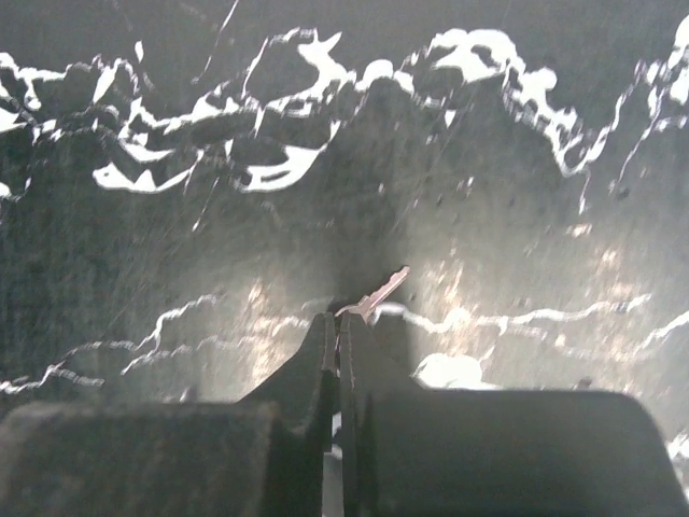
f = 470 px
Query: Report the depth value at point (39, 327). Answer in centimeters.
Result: roughly 16.5 cm
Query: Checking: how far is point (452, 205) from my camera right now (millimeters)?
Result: roughly 156 mm
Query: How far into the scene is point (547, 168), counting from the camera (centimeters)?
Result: roughly 15.4 cm
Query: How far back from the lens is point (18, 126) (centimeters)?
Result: roughly 16.5 cm
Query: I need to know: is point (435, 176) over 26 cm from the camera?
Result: no
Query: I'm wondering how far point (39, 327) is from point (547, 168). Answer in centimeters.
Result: roughly 18.4 cm
